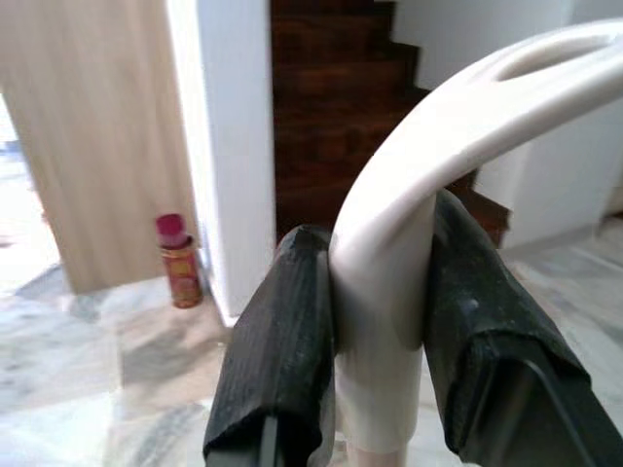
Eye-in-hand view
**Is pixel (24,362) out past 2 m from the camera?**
No.

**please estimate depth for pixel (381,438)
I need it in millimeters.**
Looks like 102 mm.

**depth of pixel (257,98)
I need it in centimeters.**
83.5 cm.

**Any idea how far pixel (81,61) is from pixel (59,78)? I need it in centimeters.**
My estimate is 6.9 cm.

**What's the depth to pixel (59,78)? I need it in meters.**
I'd estimate 1.002 m.

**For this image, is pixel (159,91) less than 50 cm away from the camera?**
No.

